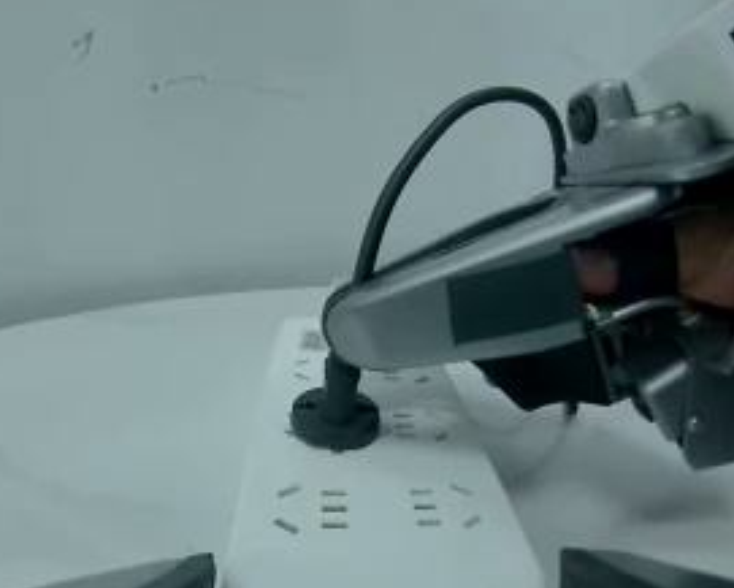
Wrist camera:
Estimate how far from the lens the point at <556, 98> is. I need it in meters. 0.532 m
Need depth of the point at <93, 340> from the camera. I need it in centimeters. 26.3 cm
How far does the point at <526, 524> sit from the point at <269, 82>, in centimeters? 38.3 cm
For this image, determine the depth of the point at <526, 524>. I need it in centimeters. 14.8 cm
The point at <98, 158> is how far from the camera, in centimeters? 29.8 cm
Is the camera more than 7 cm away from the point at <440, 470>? Yes
